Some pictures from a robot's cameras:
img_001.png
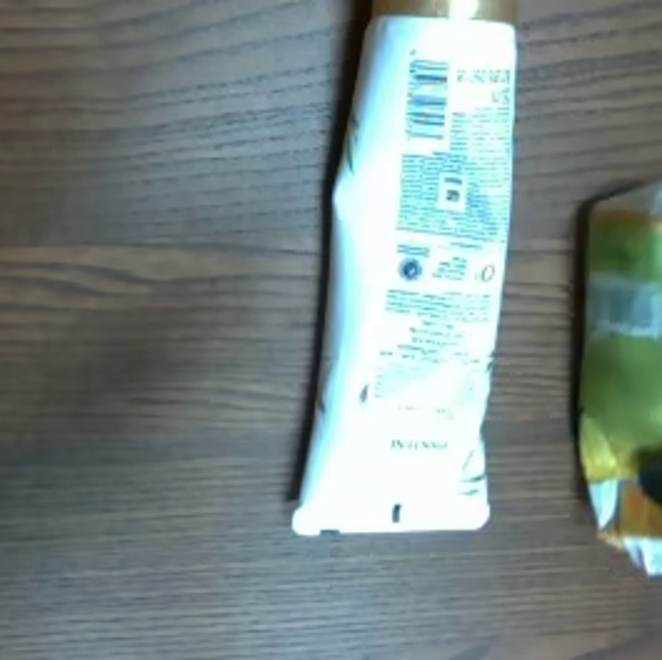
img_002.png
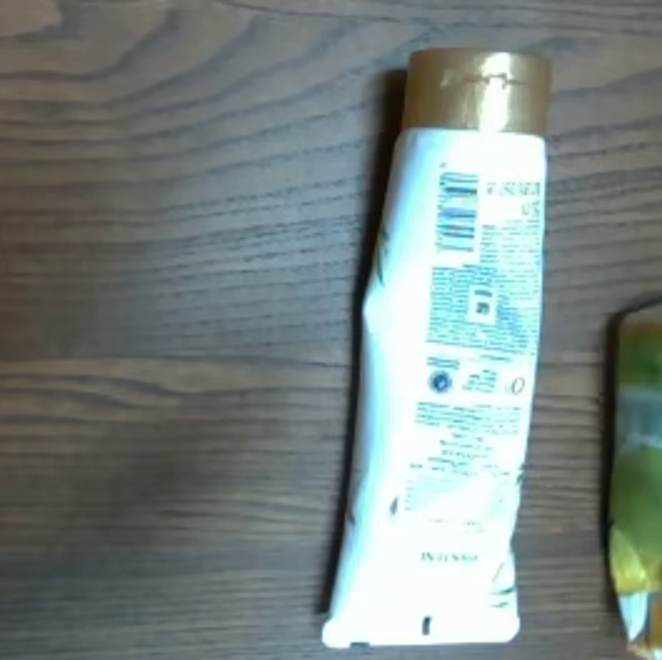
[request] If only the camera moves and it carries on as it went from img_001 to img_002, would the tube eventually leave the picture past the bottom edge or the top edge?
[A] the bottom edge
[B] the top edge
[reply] [A]
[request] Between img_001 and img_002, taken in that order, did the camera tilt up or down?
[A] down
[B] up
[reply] [B]
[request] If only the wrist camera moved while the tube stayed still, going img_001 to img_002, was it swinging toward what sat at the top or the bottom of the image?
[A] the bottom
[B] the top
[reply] [B]
